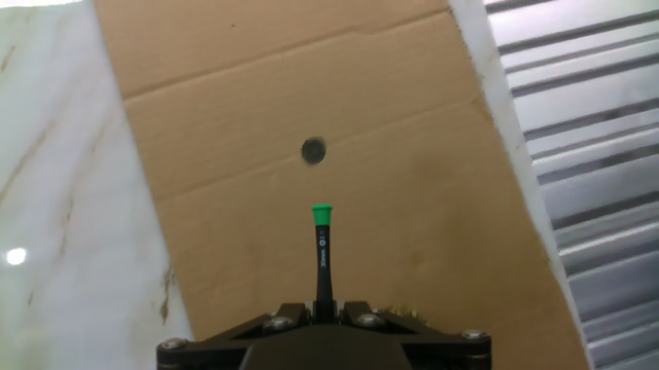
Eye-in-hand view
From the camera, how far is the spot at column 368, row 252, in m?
I'd estimate 0.373m.
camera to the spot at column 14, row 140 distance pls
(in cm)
Its depth is about 36.8cm.
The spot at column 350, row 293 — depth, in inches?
Around 14.4in.
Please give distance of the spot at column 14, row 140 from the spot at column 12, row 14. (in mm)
Just about 105mm.
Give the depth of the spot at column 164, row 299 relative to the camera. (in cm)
36.2cm from the camera.
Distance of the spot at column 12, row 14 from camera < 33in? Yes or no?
Yes.
